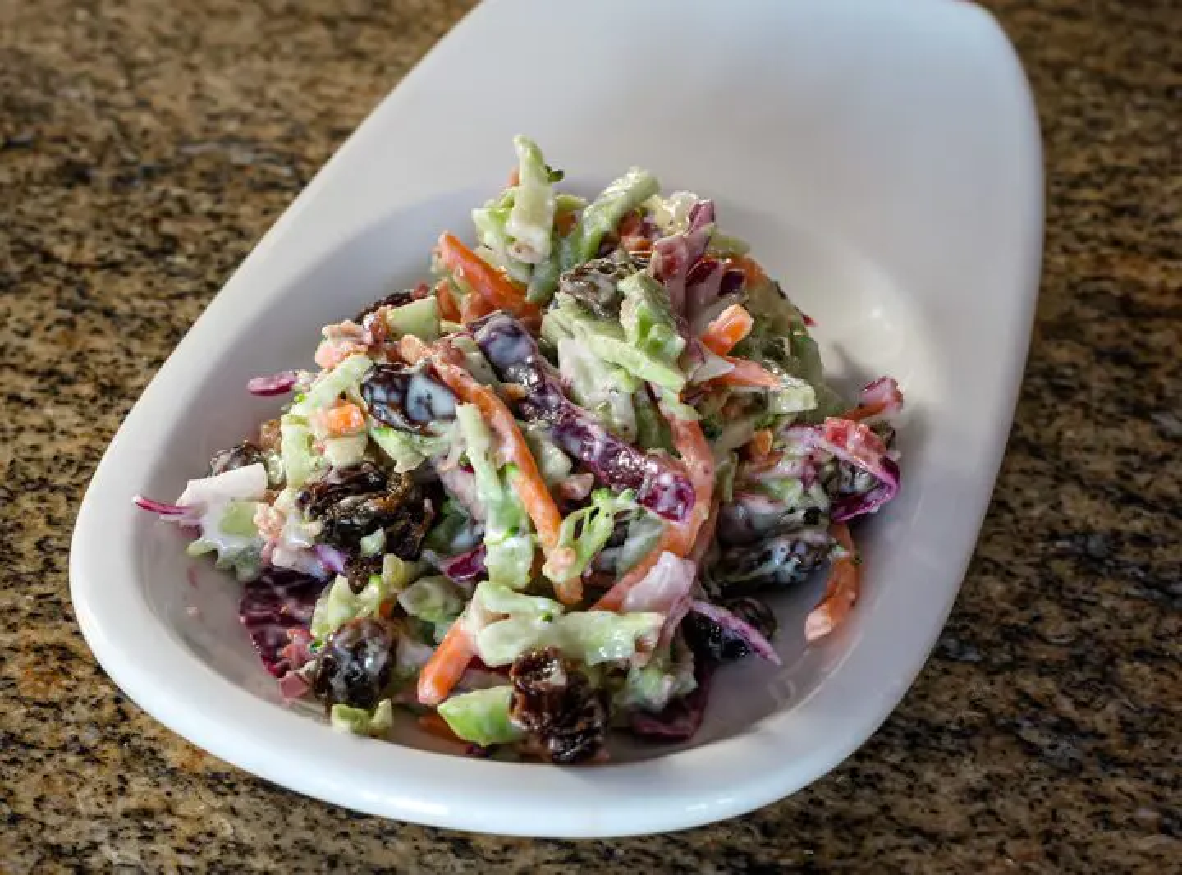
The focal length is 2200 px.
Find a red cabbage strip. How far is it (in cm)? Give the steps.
Pixel: (581, 424)
Opposite edges: (473, 325), (685, 517)
Apparent size = sqrt((685 - 473)^2 + (517 - 325)^2) = 286 px
Actual size ≈ 3.5 cm
Distance from the camera = focal length * actual size / apparent size = 2200 * 3.5 / 286 = 26.9 cm
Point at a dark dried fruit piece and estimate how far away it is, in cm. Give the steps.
Pixel: (368, 509)
Opposite edges: (299, 494), (430, 522)
Apparent size = sqrt((430 - 299)^2 + (522 - 494)^2) = 134 px
Actual size ≈ 1.6 cm
Distance from the camera = focal length * actual size / apparent size = 2200 * 1.6 / 134 = 26.3 cm
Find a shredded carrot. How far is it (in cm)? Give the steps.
Pixel: (508, 448)
Opposite edges: (412, 337), (580, 596)
Apparent size = sqrt((580 - 412)^2 + (596 - 337)^2) = 309 px
Actual size ≈ 3.7 cm
Distance from the camera = focal length * actual size / apparent size = 2200 * 3.7 / 309 = 26.3 cm
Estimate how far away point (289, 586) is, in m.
0.274
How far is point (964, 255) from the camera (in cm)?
31.5
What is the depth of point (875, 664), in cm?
25.6
